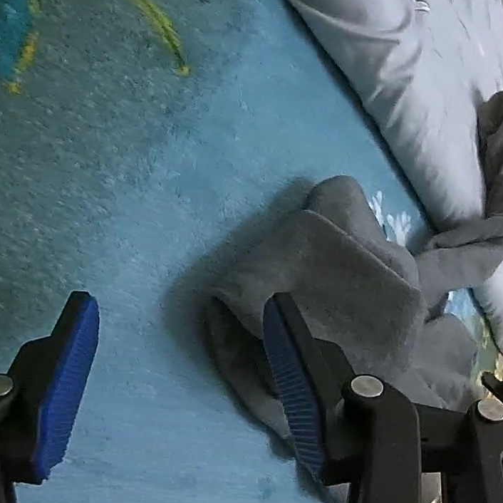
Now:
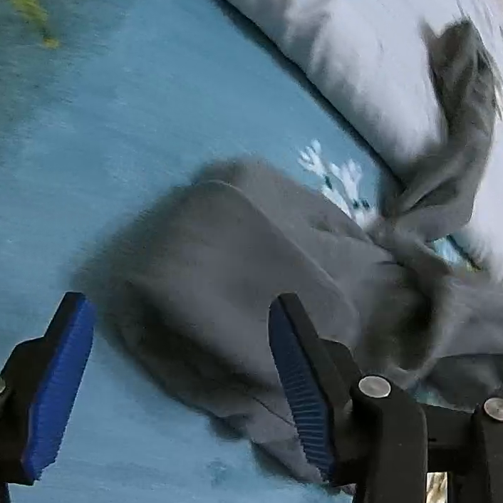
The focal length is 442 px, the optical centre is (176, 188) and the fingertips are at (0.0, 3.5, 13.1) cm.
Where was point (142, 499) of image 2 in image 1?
out of view
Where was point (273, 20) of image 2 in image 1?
[366, 78]
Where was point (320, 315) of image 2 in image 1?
[372, 339]
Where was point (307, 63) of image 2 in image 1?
[384, 120]
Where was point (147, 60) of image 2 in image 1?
[260, 99]
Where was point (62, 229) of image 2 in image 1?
[179, 253]
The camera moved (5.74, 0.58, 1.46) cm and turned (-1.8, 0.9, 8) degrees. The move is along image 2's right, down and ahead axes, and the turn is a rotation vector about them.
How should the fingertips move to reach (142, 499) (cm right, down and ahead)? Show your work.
Same point in image 1: out of view, so can't triangulate
Estimated depth ≈ 20.2 cm
Right of the camera ≈ -1.9 cm
Down from the camera ≈ 17.4 cm
From the fingertips = (right, down, depth) − fingertips = (-1.9, 17.4, 20.2) − (0.0, 3.5, 13.1) = (-1.9, 13.9, 7.1) cm
Between the fingers? no
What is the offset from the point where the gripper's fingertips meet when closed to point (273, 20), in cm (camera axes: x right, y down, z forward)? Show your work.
Same point in image 1: (366, 78)
Lens distortion: too large to triangulate
Estimated depth ≈ 29.6 cm
Right of the camera ≈ 7.0 cm
Down from the camera ≈ -12.1 cm
From the fingertips = (right, down, depth) − fingertips = (7.0, -12.1, 29.6) − (0.0, 3.5, 13.1) = (7.0, -15.6, 16.5) cm
Between the fingers? no
